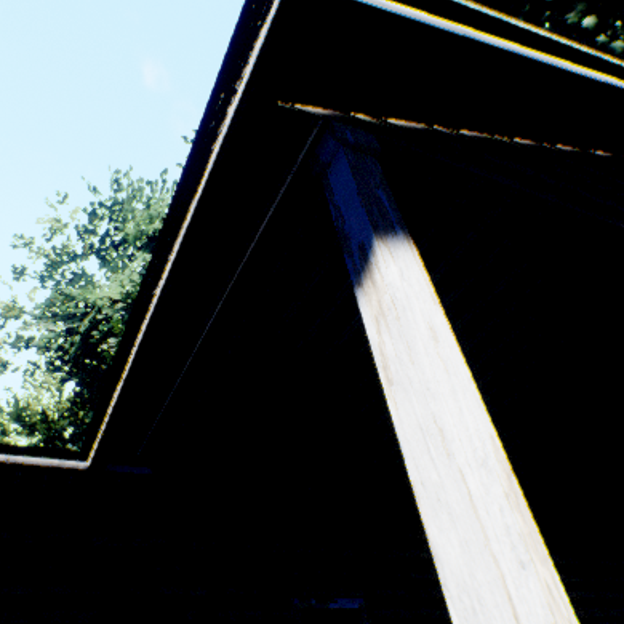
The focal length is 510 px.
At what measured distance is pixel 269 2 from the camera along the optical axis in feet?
6.40

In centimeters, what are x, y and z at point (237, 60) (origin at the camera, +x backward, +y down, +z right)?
(-210, -106, -32)

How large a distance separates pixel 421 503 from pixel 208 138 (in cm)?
178

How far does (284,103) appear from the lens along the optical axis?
2.37 meters

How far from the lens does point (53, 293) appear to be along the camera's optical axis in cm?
1772

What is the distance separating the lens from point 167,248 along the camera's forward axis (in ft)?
9.19

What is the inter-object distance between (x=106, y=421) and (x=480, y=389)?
3.21 metres

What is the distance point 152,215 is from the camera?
20505 millimetres

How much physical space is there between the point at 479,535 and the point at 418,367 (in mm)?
490

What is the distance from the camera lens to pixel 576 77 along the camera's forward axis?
3209mm

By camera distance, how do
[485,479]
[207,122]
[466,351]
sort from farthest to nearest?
1. [466,351]
2. [207,122]
3. [485,479]

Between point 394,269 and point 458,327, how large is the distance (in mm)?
2193

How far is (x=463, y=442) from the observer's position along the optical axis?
1476mm

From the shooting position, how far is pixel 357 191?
84.8 inches

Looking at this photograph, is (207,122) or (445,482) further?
(207,122)

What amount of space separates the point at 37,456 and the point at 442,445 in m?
4.15

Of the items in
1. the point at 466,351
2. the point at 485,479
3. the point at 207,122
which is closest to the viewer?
the point at 485,479

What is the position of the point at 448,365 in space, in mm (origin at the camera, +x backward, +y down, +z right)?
(-1672, 165, 415)

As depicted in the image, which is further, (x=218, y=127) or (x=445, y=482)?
(x=218, y=127)

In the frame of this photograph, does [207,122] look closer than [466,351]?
Yes

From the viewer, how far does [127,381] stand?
11.7 feet

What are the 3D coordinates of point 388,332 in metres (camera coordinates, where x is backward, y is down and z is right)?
(-1.79, 0.06, 0.25)

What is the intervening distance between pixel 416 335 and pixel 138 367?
2374 millimetres
